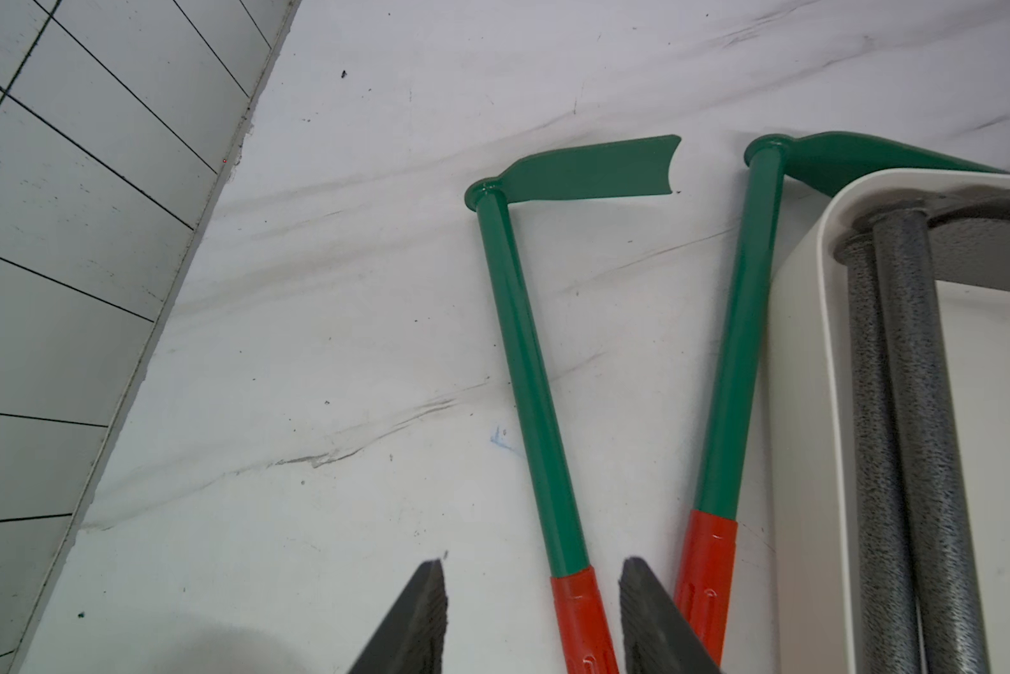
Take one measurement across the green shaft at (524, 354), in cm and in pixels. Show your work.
Actual span ≈ 22.1 cm
Edge pixels: (489, 189), (571, 574)
Span in pixels = √((571 − 489)² + (574 − 189)²) = 394 px
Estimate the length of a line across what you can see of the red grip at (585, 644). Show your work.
Actual span ≈ 2.4 cm
Edge pixels: (563, 650), (610, 639)
Span in pixels = √((610 − 563)² + (650 − 639)²) = 48 px
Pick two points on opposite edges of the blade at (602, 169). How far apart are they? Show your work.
Actual span ≈ 11.7 cm
Edge pixels: (485, 178), (669, 164)
Span in pixels = √((669 − 485)² + (178 − 164)²) = 185 px
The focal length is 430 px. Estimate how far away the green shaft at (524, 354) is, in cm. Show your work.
Depth = focal length × actual span ÷ span in pixels = 430 × 22.1 ÷ 394 = 24.1 cm
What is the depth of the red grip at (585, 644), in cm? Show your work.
Depth = focal length × actual span ÷ span in pixels = 430 × 2.4 ÷ 48 = 21.5 cm
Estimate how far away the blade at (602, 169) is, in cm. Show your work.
Depth = focal length × actual span ÷ span in pixels = 430 × 11.7 ÷ 185 = 27.2 cm
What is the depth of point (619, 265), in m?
0.289
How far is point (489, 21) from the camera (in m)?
0.360
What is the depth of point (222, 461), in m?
0.264
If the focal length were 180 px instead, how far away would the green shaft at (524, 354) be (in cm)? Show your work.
Depth = focal length × actual span ÷ span in pixels = 180 × 22.1 ÷ 394 = 10.1 cm
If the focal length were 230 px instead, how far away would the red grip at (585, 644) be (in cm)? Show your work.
Depth = focal length × actual span ÷ span in pixels = 230 × 2.4 ÷ 48 = 11.5 cm
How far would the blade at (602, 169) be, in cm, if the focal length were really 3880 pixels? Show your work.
Depth = focal length × actual span ÷ span in pixels = 3880 × 11.7 ÷ 185 = 245.4 cm
